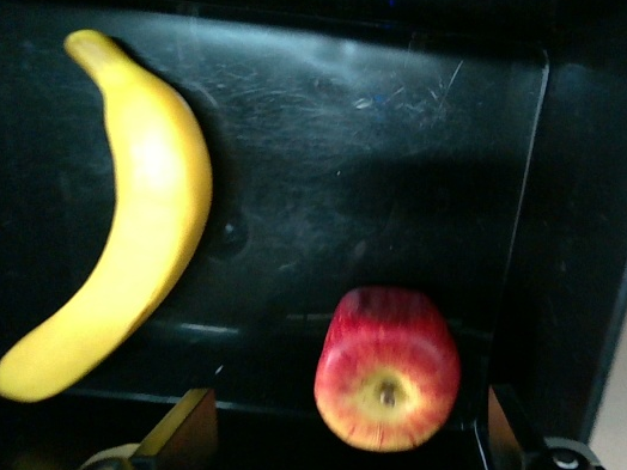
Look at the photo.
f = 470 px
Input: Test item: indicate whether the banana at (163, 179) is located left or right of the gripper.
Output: left
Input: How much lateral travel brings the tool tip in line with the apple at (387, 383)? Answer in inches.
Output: 0.5 in right
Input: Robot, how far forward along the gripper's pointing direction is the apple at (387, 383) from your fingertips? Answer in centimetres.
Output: 3.1 cm
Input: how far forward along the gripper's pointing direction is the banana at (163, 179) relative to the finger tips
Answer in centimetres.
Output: 4.2 cm
